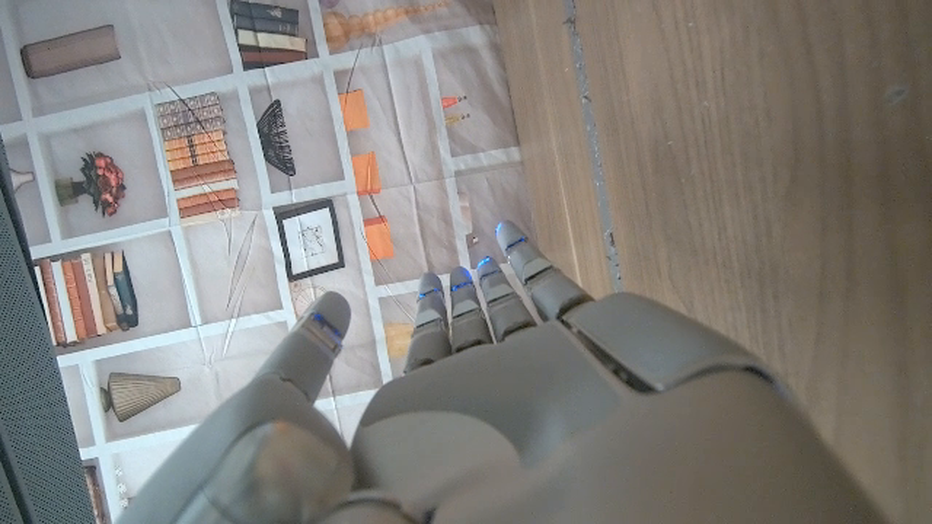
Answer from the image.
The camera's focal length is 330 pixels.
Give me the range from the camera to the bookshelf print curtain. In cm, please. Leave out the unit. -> 52.7
